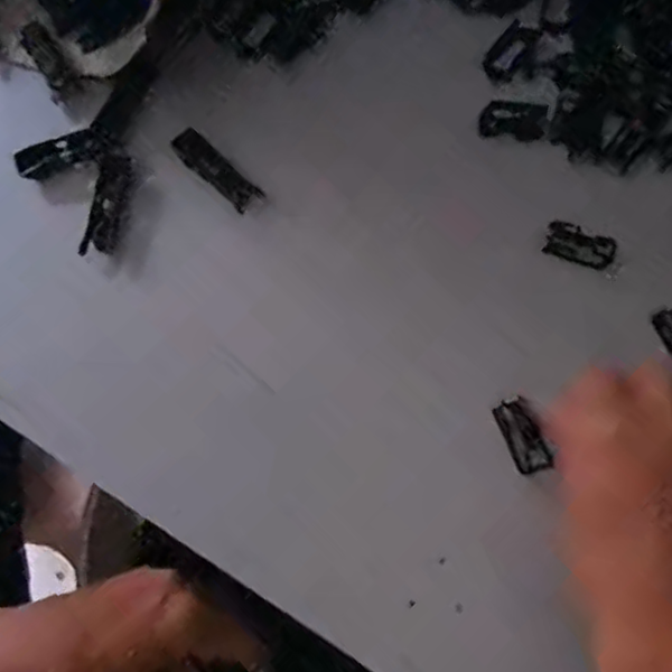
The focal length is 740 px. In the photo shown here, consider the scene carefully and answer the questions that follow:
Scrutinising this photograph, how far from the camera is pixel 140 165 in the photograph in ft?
1.488

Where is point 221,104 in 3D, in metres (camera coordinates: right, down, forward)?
(-0.074, -0.148, 0.458)

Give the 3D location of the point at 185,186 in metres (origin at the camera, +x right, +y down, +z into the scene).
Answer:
(-0.096, -0.095, 0.457)

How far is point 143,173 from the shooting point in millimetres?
454

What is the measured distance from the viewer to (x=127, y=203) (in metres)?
0.448

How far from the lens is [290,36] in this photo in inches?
17.99

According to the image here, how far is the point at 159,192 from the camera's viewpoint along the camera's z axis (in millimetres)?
455

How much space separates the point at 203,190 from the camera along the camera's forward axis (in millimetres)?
458

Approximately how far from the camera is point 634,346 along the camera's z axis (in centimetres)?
43.5

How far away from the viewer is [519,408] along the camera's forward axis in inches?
16.07

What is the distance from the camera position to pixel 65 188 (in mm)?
446
